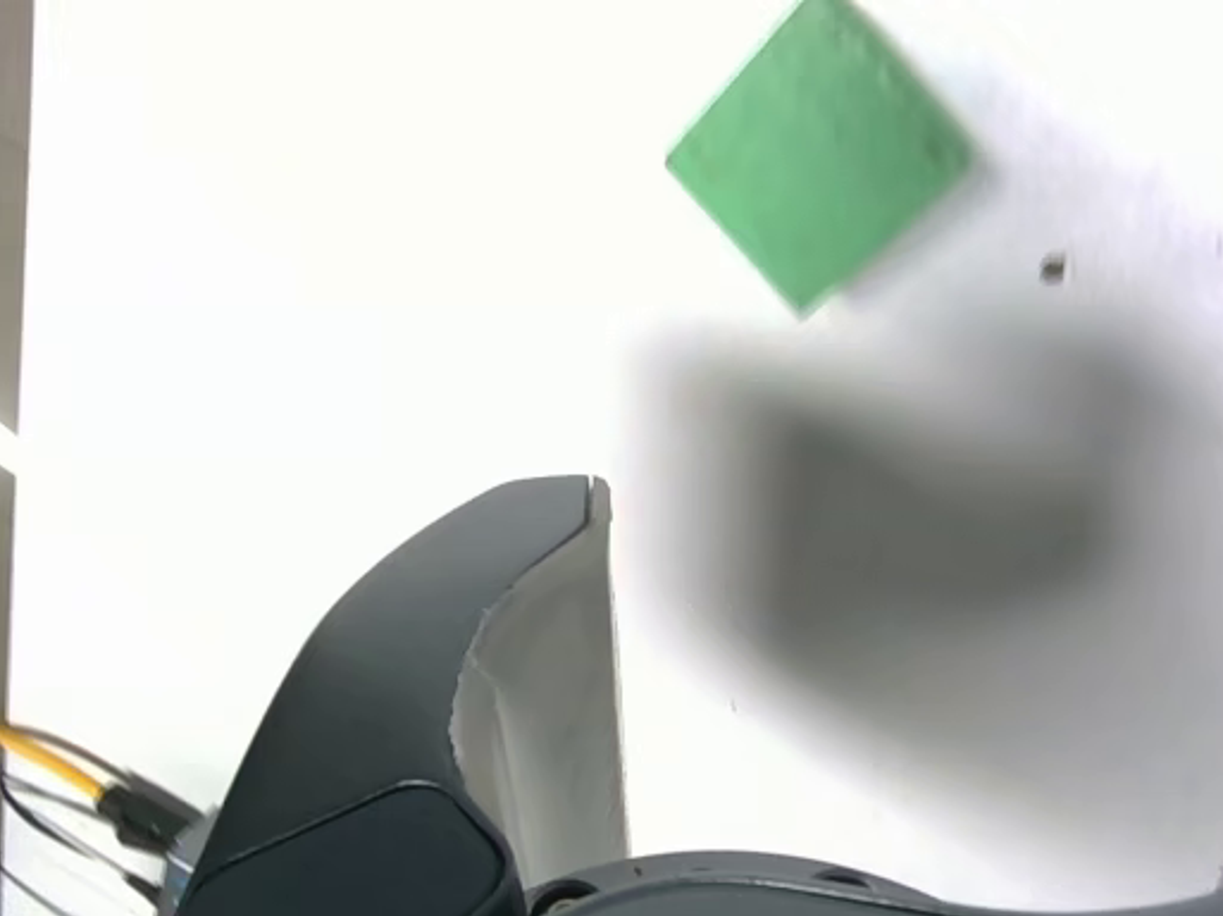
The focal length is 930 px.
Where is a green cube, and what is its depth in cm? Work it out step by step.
Pixel: (823, 151)
Edges: (745, 68), (897, 238)
Span in the image = √((897 - 745)² + (238 - 68)²) = 228 px
Actual span ≈ 4.0 cm
Distance = focal length · actual span / span in the image = 930 · 4.0 / 228 = 16.3 cm
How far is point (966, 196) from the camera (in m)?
0.20
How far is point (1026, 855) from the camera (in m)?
0.27
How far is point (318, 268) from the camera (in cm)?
25.4
